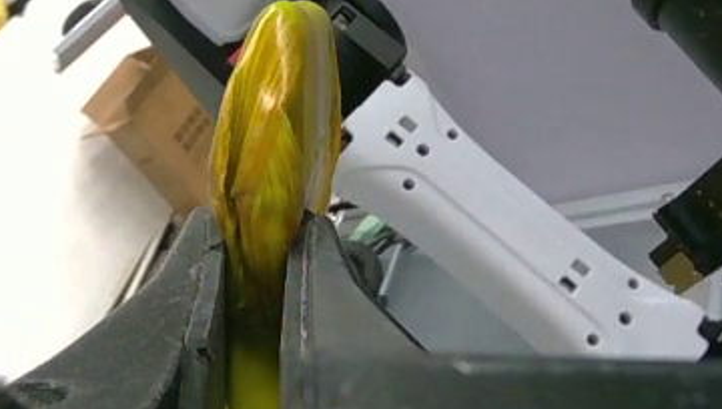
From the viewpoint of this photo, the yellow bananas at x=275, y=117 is 4.7 inches away.
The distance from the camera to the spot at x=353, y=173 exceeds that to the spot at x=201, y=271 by 11.9 inches.
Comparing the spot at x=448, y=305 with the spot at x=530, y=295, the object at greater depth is the spot at x=448, y=305.
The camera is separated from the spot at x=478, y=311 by 29.4 inches.
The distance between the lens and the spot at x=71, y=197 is 110.3 inches.
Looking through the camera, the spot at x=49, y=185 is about 108.4 inches away.
